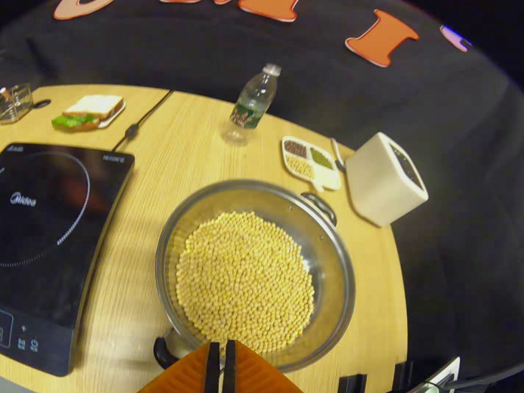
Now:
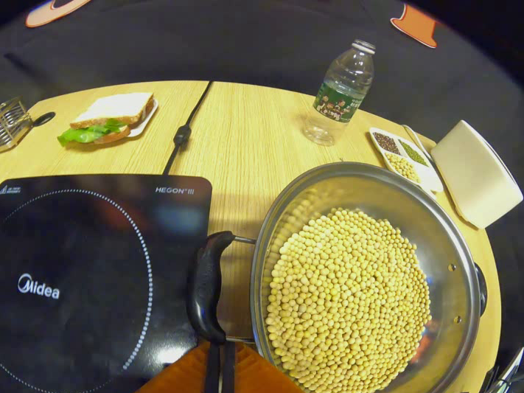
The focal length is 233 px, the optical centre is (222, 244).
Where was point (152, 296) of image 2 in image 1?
[87, 203]
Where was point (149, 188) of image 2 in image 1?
[101, 159]
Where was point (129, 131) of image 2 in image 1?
[99, 123]
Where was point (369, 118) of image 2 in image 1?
[293, 129]
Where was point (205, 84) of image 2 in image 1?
[166, 92]
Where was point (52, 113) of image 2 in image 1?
[49, 101]
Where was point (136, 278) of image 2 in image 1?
[82, 194]
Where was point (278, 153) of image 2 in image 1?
[194, 147]
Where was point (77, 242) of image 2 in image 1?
[56, 176]
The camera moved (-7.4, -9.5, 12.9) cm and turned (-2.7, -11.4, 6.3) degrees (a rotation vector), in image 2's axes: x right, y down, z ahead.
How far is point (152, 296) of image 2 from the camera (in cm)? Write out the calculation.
Same point in image 1: (87, 203)
Lens distortion: too large to triangulate
Depth ≈ 15.0 cm
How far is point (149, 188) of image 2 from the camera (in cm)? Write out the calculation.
Same point in image 1: (101, 159)
Lens distortion: too large to triangulate
Depth ≈ 19.2 cm
